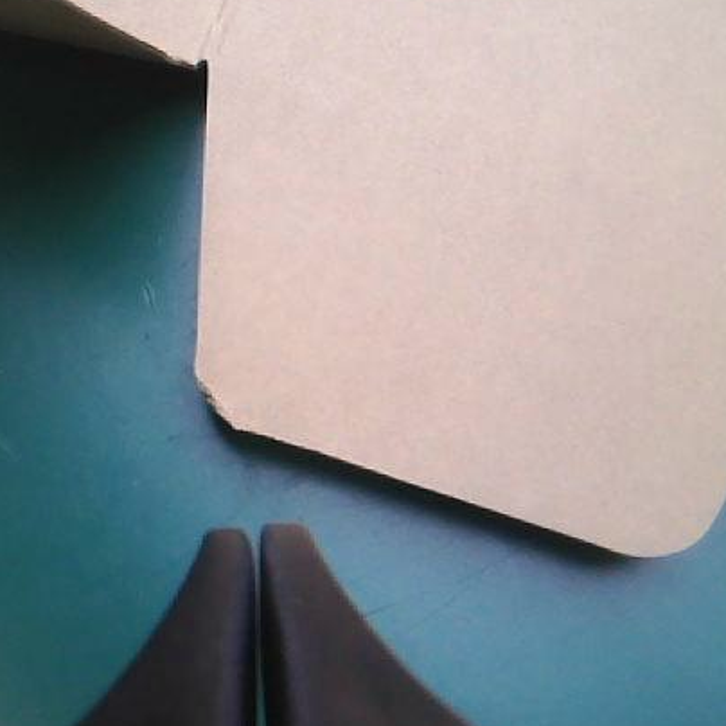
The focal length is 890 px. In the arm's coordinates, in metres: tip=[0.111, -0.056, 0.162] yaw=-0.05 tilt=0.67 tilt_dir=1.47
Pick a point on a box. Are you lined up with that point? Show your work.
Box: at (486, 243)
Spot straight below the gripper: (238, 616)
Gap right in the image ≈ 0.068 m
Gap up in the image ≈ 0.095 m
Image right, in the arm's axes = (cos(yaw), sin(yaw)) = (cos(-0.05), sin(-0.05)) = (0.999, -0.050)
Image up, in the arm's axes = (-sin(yaw), cos(yaw)) = (0.050, 0.999)
Move = gap right × image right + gap up × image up = 0.068 × (0.999, -0.050) + 0.095 × (0.050, 0.999) = (0.073, 0.092) m
Target = tip + move = (0.111, -0.056) + (0.073, 0.092) = (0.184, 0.036) m
Distance to move = √(0.073² + 0.092²) = 0.117 m
Lined up (within 0.02 m)? 0.117 ≥ 0.02, so no
